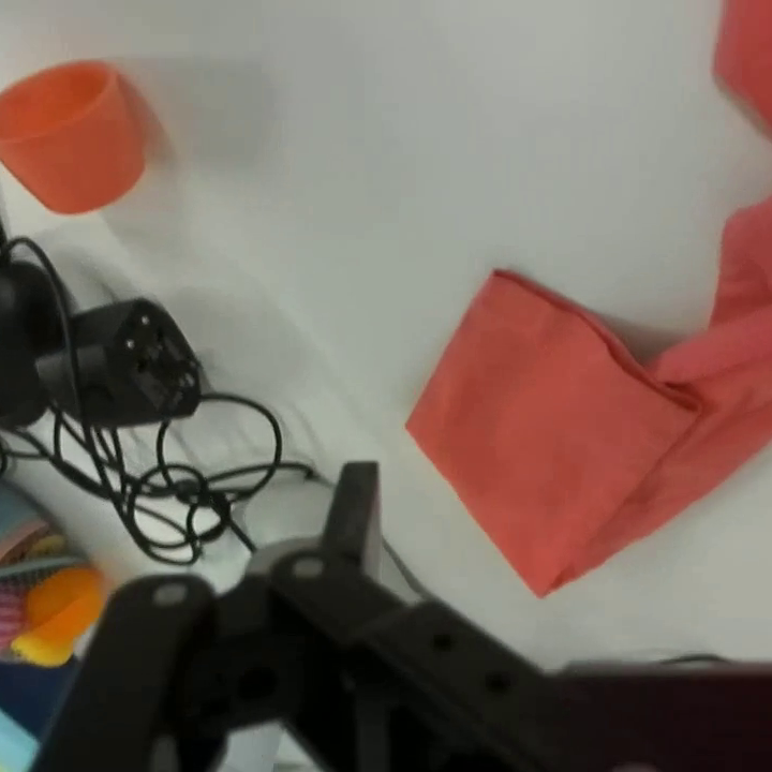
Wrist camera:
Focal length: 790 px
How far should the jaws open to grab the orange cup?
5.3 cm

